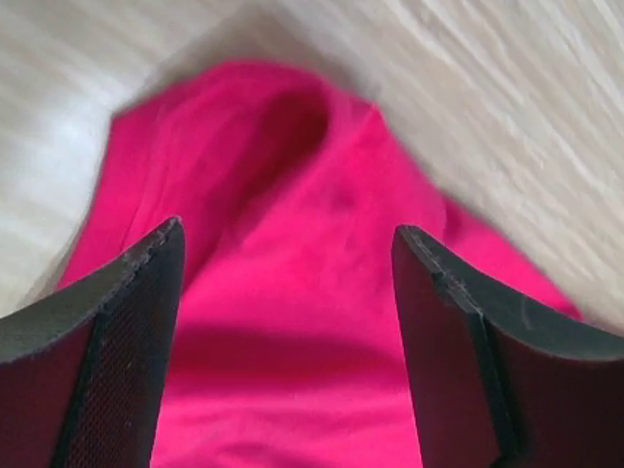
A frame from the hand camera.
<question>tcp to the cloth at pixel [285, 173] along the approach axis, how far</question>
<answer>In the gripper's forward direction, the gap from the tips to the cloth measures 5.5 cm.</answer>
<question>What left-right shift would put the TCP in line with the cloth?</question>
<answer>I need to move sideways to line up with the cloth, and the move is 0.4 cm left.</answer>
